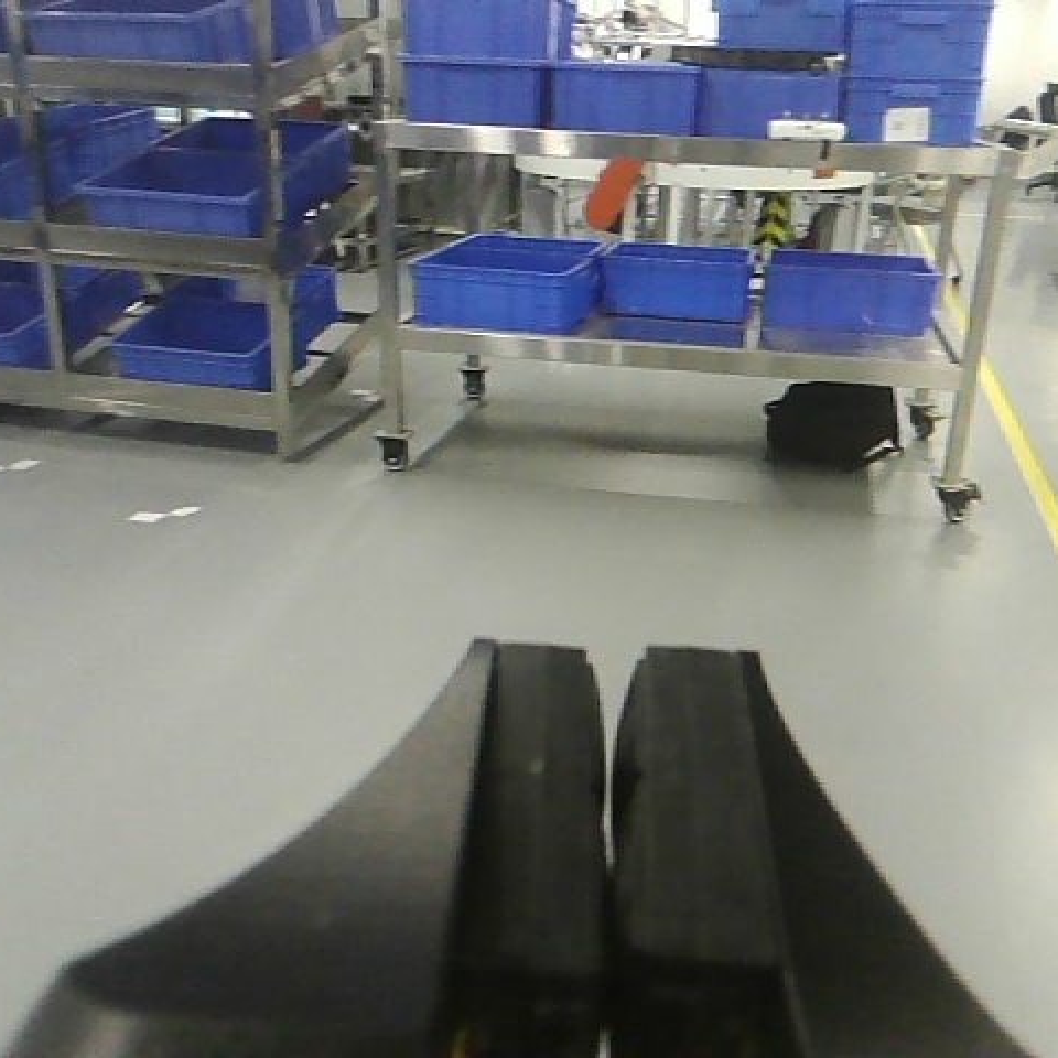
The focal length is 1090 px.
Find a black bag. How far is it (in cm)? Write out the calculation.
Pixel: (827, 426)
Opposite edges: (765, 427), (898, 427)
Size in pixels = 898 - 765 = 133 px
Real size ≈ 34.7 cm
Depth = focal length × real size / size in pixels = 1090 × 34.7 / 133 = 284.4 cm
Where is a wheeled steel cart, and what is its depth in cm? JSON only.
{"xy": [673, 148], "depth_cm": 243.8}
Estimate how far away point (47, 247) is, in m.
2.777
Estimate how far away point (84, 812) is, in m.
1.544
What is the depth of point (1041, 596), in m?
2.262
